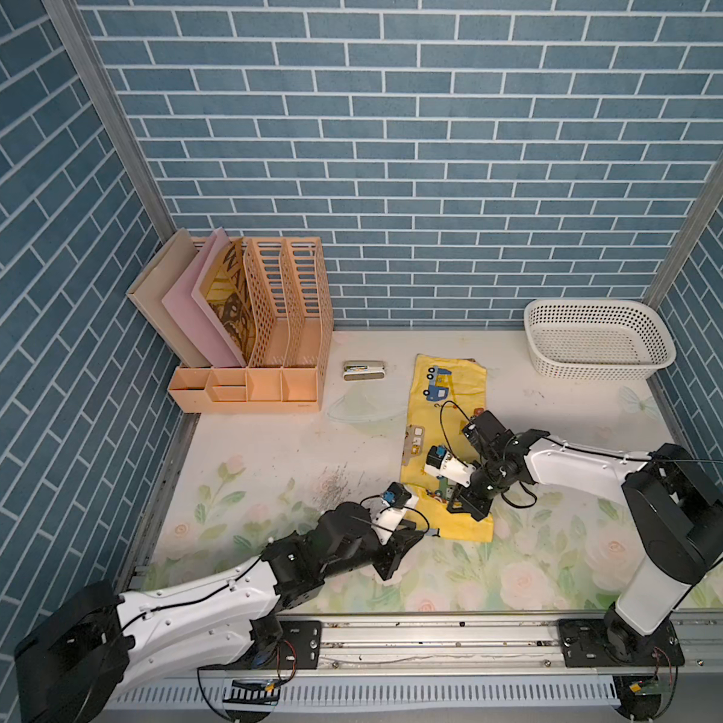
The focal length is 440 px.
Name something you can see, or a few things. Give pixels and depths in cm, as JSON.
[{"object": "peach desk file organizer", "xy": [286, 370], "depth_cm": 102.9}, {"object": "white plastic mesh basket", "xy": [567, 338], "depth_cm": 121.2}, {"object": "yellow brown patterned book", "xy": [229, 289], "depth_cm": 102.0}, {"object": "pink folder board", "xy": [180, 302], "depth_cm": 90.5}, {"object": "grey white stapler", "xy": [351, 370], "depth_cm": 111.2}, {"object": "beige folder board", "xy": [151, 288], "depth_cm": 90.2}]
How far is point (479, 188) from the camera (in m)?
0.951
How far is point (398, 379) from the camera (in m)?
1.121
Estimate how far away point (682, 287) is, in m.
1.078
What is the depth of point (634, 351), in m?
1.187
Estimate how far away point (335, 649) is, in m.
0.756
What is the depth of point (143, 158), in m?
0.894
